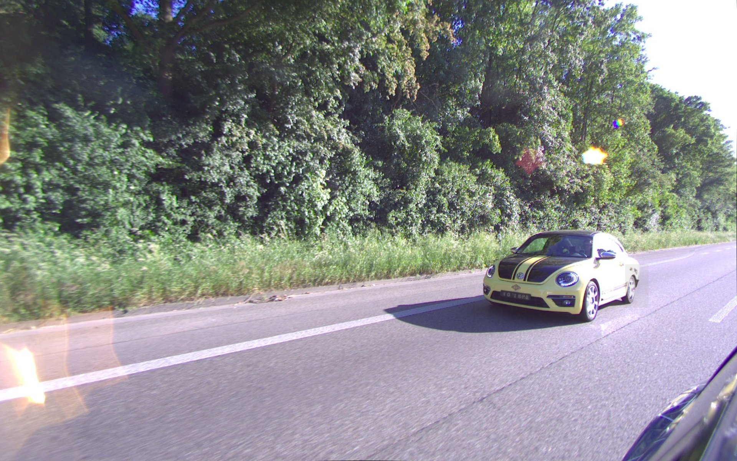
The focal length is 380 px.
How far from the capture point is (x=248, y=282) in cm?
808

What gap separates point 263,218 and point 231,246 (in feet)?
4.76

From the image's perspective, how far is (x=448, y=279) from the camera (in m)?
10.9

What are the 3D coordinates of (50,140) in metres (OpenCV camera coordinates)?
(-6.82, -1.80, 8.30)

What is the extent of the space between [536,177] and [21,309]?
27862 millimetres

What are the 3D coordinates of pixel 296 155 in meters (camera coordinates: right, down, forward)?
(-2.24, -2.30, 12.79)

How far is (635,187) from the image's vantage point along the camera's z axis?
3336 cm

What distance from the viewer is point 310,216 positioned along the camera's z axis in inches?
496

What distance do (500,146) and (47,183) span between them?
21.9 m

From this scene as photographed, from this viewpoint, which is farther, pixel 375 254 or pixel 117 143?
pixel 375 254

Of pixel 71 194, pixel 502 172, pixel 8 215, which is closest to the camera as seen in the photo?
pixel 8 215

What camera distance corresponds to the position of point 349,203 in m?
13.9

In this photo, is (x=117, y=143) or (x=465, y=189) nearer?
(x=117, y=143)

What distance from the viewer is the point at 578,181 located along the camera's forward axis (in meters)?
24.4

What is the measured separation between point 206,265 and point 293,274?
2244 mm

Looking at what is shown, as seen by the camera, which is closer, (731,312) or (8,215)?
(731,312)

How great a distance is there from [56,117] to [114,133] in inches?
63.3

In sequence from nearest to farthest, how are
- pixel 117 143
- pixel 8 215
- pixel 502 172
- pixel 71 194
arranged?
pixel 8 215 → pixel 71 194 → pixel 117 143 → pixel 502 172

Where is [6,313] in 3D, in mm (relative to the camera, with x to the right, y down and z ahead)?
(-5341, 1257, 5705)

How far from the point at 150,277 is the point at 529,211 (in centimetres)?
1984

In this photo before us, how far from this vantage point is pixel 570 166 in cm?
2209

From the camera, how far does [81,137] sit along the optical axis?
8.51 metres

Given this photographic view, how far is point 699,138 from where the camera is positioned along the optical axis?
171 feet
